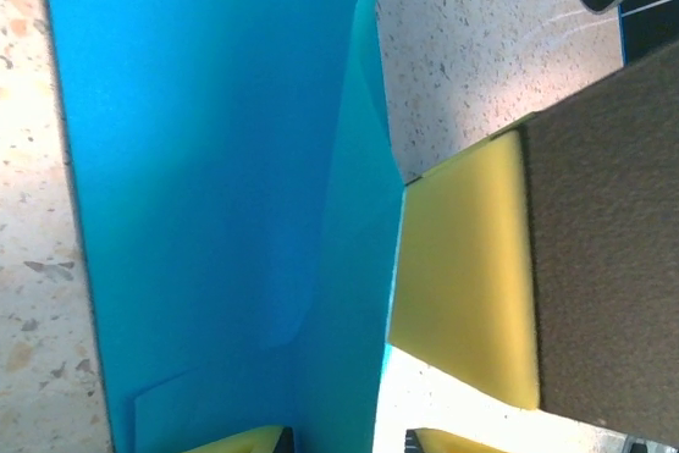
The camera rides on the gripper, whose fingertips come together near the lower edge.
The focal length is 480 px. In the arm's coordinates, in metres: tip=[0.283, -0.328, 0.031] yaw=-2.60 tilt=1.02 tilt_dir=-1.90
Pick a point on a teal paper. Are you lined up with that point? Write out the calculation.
Teal paper: at (238, 184)
Going straight down, the gripper lands at: (328, 445)
Gap right in the picture ≈ -0.013 m
Gap up in the picture ≈ 0.054 m
Picture right, in the arm's axes = (cos(yaw), sin(yaw)) = (cos(-2.60), sin(-2.60)) = (-0.857, -0.516)
Picture up, in the arm's axes = (-sin(yaw), cos(yaw)) = (0.516, -0.857)
Move = gap right · picture right + gap up · picture up = -0.013 · (-0.857, -0.516) + 0.054 · (0.516, -0.857) = (0.039, -0.040) m
Goal = tip + move = (0.283, -0.328) + (0.039, -0.040) = (0.322, -0.368) m
Length of the move = √(0.039² + (-0.040)²) = 0.056 m
Lined up (within 0.02 m)? 0.056 ≥ 0.02, so no
